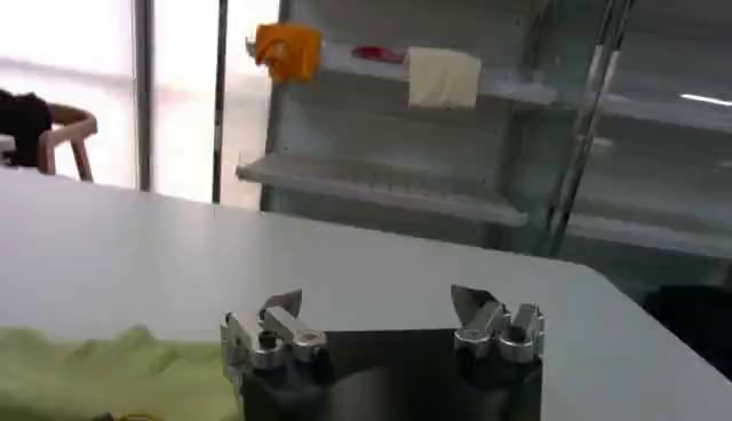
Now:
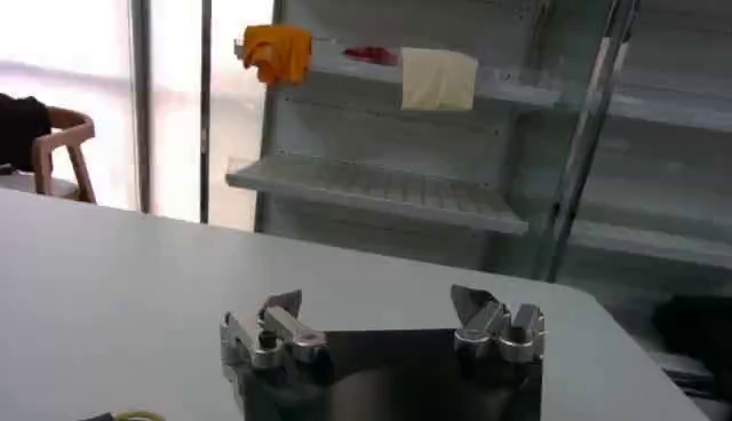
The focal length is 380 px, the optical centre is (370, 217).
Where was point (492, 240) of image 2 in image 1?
[491, 231]
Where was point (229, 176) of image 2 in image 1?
[239, 169]
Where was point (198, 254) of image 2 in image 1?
[237, 232]
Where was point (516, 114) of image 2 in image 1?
[513, 114]
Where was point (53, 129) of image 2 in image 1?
[54, 125]
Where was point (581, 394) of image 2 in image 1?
[599, 345]
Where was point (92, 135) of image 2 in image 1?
[94, 131]
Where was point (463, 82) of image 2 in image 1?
[467, 81]
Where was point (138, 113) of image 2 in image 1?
[140, 111]
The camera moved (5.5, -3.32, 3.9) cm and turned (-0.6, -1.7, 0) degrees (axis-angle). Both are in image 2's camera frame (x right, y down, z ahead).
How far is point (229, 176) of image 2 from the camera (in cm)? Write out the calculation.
In image 1: (239, 169)
Lens distortion: small
Corrected for the turn = (239, 169) rotated by (0.6, 1.7, 0) degrees = (251, 165)
Shift in x = 251 - 229 = 22 px
Pixels from centre = 251 - 370 = -119 px
Depth = (focal length × move right - pixels from centre × move ahead) / shift = (380 × 5.5 - (-119) × 3.9) / 22 = (2090 - (-464.1)) / 22 = 2554.1 / 22 = 116.1 cm
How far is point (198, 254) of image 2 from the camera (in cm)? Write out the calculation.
In image 1: (237, 232)
Lens distortion: small
Corrected for the turn = (237, 232) rotated by (0.6, 1.7, 0) degrees = (250, 228)
Shift in x = 250 - 198 = 52 px
Pixels from centre = 250 - 370 = -120 px
Depth = (focal length × move right - pixels from centre × move ahead) / shift = (380 × 5.5 - (-120) × 3.9) / 52 = (2090 - (-468)) / 52 = 2558 / 52 = 49.2 cm
